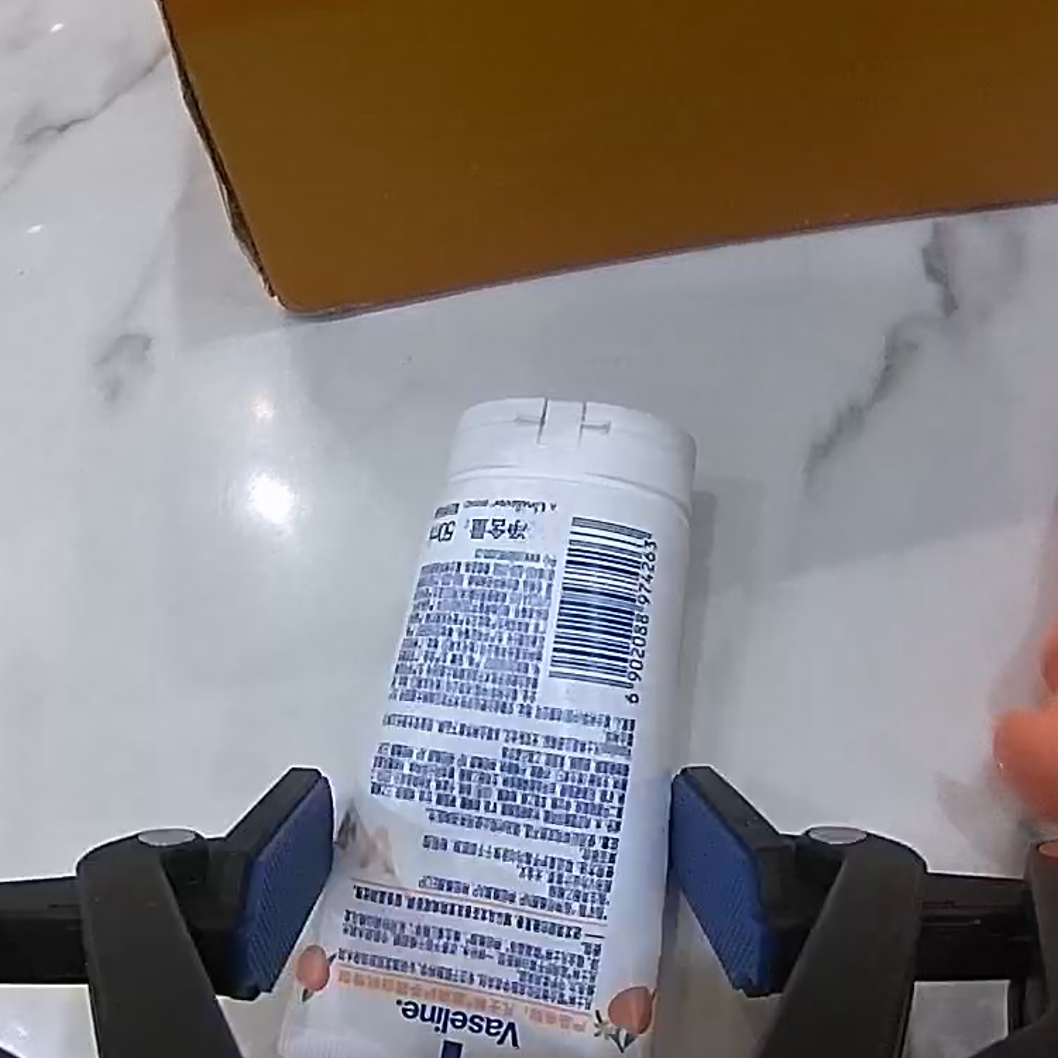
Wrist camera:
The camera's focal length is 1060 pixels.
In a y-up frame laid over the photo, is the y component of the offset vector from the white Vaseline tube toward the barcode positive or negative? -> positive
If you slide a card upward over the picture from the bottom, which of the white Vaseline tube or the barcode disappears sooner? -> the white Vaseline tube
